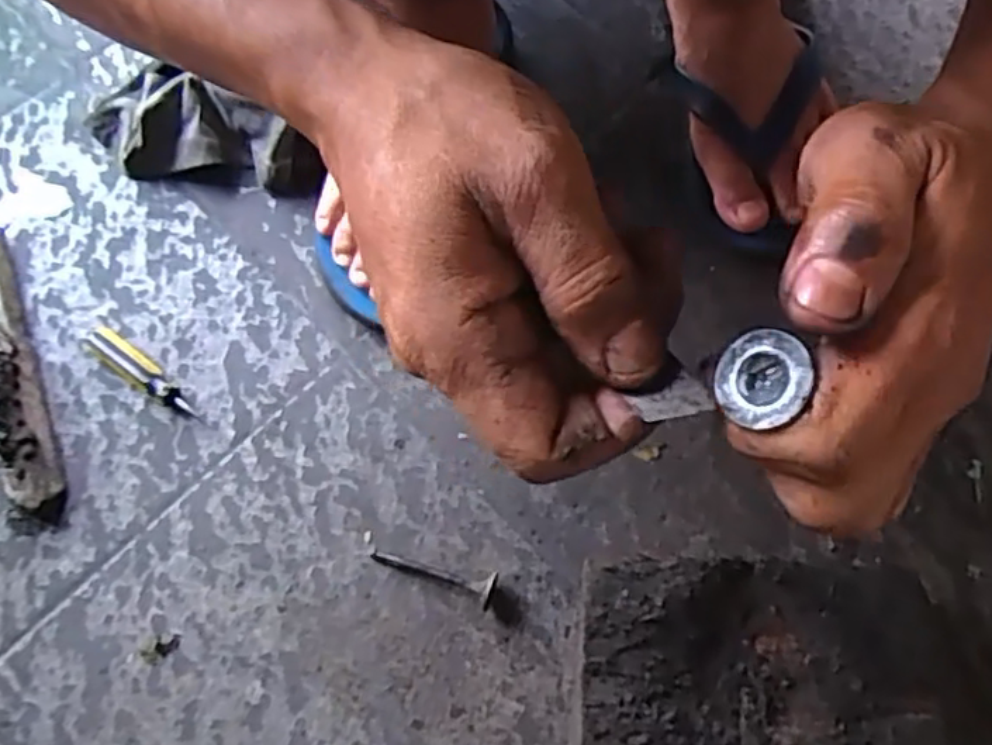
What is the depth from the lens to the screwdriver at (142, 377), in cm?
50.2
